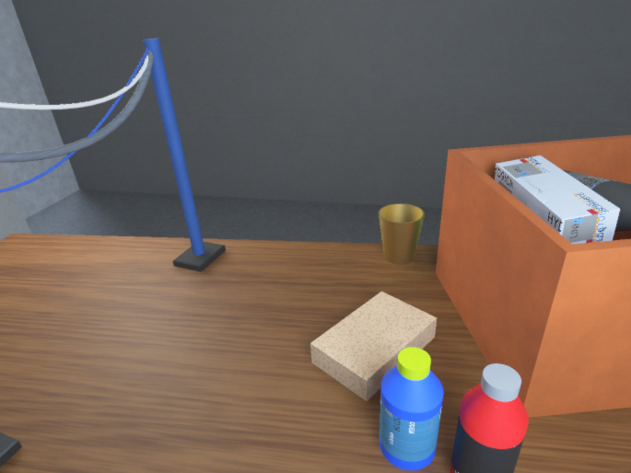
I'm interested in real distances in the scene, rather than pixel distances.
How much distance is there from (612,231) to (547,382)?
181 millimetres

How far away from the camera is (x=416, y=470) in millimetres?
431

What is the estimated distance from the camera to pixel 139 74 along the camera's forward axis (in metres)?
0.63

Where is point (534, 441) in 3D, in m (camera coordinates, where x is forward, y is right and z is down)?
(0.453, 0.236, 0.221)

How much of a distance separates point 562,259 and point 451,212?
0.27m

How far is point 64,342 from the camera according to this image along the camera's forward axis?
2.083 ft

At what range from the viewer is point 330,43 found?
2.66m

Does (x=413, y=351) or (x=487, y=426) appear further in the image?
(x=413, y=351)

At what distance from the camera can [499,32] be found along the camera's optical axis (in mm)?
2419

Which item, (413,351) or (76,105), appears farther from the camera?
(76,105)

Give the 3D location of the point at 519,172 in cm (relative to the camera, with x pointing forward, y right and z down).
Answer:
(56.6, 27.0, -8.4)

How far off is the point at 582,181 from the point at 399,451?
41.4cm

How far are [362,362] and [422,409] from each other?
136 millimetres

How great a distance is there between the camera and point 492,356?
539mm

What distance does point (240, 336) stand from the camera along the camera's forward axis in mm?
626

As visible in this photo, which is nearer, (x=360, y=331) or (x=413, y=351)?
(x=413, y=351)

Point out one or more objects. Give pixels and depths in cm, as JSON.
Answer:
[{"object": "cup", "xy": [400, 234], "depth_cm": 73.3}, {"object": "bottle", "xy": [410, 411], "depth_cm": 39.0}]

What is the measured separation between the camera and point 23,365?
597 millimetres
